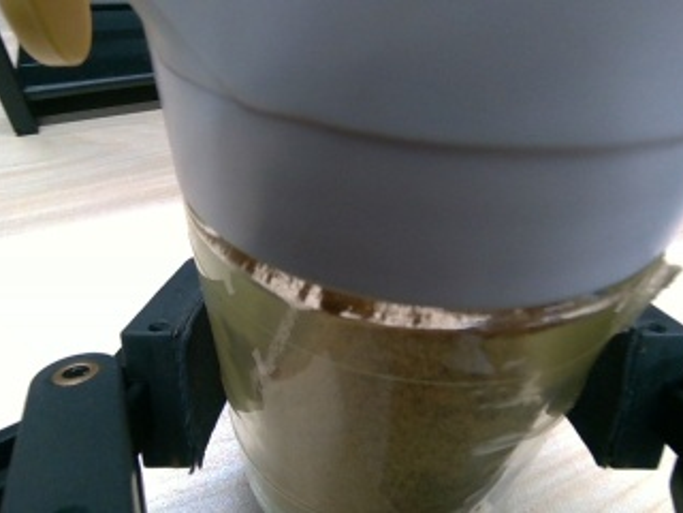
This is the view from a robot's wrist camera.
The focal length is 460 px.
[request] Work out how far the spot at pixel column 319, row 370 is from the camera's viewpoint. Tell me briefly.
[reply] Approximately 6.0 cm.
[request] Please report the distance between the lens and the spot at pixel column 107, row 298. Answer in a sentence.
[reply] I'd estimate 18.8 cm.
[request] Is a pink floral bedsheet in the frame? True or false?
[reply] False
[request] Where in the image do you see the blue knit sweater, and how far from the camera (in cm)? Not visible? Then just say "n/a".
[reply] n/a
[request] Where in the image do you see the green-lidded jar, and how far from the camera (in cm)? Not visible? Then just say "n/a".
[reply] n/a
